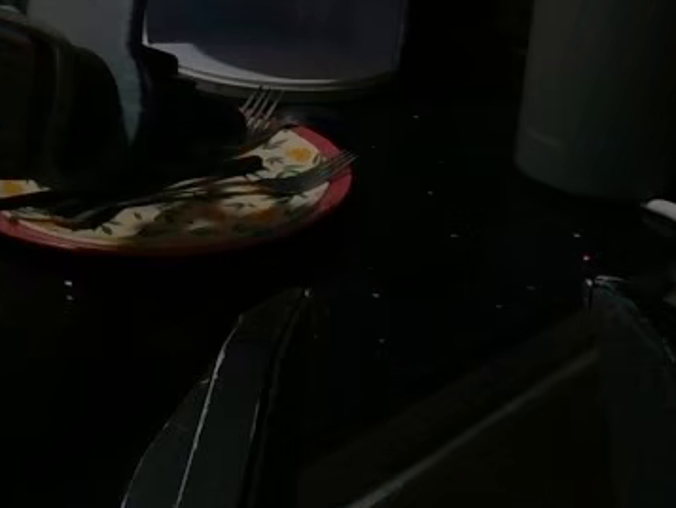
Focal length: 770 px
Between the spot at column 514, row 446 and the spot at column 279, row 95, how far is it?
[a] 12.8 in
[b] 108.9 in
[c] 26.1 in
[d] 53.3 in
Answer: [a] 12.8 in
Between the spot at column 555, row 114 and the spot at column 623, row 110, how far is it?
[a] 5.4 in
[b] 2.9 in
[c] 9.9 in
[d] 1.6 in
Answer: [d] 1.6 in
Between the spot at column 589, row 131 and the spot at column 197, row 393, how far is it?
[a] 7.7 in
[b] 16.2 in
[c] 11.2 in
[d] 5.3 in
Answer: [b] 16.2 in
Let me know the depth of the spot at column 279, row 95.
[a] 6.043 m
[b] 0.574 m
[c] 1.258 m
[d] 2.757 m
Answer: [b] 0.574 m
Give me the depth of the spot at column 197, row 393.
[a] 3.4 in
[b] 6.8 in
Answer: [a] 3.4 in
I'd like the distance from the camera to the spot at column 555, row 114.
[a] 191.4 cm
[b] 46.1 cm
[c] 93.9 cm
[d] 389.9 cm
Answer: [b] 46.1 cm
